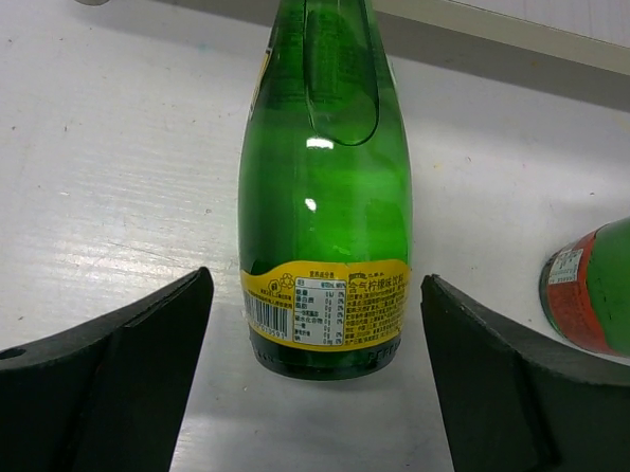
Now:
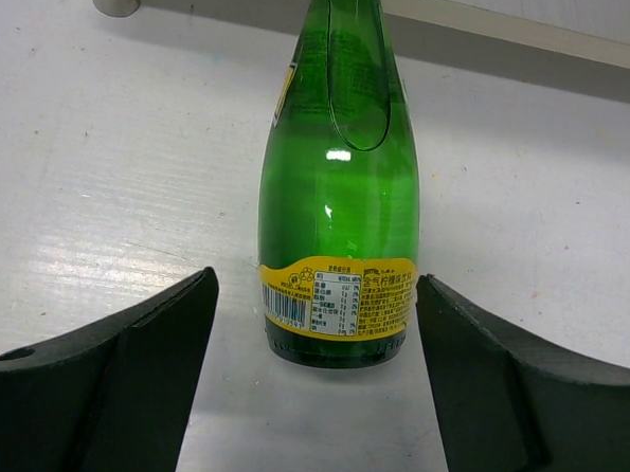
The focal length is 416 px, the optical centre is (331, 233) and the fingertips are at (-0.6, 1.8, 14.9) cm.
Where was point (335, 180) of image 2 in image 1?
[317, 177]
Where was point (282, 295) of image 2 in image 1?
[262, 303]
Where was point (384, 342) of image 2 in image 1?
[376, 350]
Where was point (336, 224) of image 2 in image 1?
[318, 226]
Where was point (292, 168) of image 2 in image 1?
[271, 164]
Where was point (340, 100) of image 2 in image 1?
[323, 87]
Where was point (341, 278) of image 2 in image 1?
[324, 285]
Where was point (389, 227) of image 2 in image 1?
[377, 227]
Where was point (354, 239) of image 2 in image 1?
[338, 242]
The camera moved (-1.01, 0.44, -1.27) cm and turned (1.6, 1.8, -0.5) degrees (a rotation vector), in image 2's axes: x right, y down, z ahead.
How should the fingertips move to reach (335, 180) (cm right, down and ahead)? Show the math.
Match in image 1: (317, 177)
Lens distortion: small
Corrected for the turn = (317, 177) rotated by (-1.6, -1.8, 0.5) degrees = (304, 189)
Disparity in x = 304 − 335 = -31 px
Pixels from centre = 304 − 331 = -27 px
Depth = (focal length × move right − pixels from centre × move ahead) / disparity = (416 × (-1.01) − (-27) × (-1.27)) / (-31) = (-420.16 − 34.29) / (-31) = -454.45 / (-31) = 14.7 cm
Right of the camera = (x − centre x) × depth / focal length = (335 − 331) × 14.7 / 416 = 0.1 cm
Down from the camera = (y − centre y) × depth / focal length = (180 − 233) × 14.7 / 416 = -1.9 cm
Offset = (right, down, depth) − fingertips = (0.1, -1.9, 14.7) − (-0.6, 1.8, 14.9) = (0.7, -3.7, -0.2) cm
Would the fingertips close on that exact spot? no
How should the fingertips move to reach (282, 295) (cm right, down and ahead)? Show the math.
Match in image 1: (262, 303)
Lens distortion: small
Corrected for the turn = (262, 303) rotated by (-1.6, -1.8, 0.5) degrees = (247, 315)
Disparity in x = 247 − 282 = -35 px
Pixels from centre = 247 − 331 = -84 px
Depth = (focal length × move right − pixels from centre × move ahead) / disparity = (416 × (-1.01) − (-84) × (-1.27)) / (-35) = (-420.16 − 106.68) / (-35) = -526.84 / (-35) = 15.1 cm
Right of the camera = (x − centre x) × depth / focal length = (282 − 331) × 15.1 / 416 = -1.8 cm
Down from the camera = (y − centre y) × depth / focal length = (295 − 233) × 15.1 / 416 = 2.3 cm
Offset = (right, down, depth) − fingertips = (-1.8, 2.3, 15.1) − (-0.6, 1.8, 14.9) = (-1.2, 0.5, 0.2) cm
Would the fingertips close on that exact spot? yes
